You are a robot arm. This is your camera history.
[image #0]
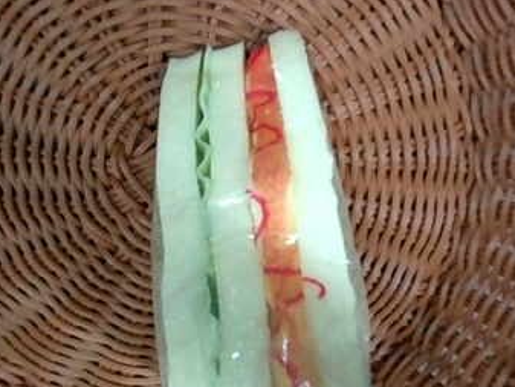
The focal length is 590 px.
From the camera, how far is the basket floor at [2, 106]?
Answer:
8.6 inches
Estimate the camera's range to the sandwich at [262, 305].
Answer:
5.9 inches
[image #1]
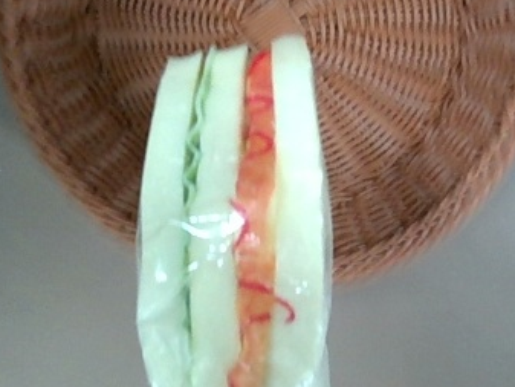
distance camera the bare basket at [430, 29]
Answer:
12.7 inches
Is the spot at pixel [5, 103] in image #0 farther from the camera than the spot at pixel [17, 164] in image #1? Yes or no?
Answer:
no
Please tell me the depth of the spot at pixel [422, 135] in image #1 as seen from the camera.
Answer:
13.6 inches
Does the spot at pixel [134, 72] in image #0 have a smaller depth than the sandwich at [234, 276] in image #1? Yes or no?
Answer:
no
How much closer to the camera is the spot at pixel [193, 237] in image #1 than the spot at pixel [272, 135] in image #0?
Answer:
1.3 inches
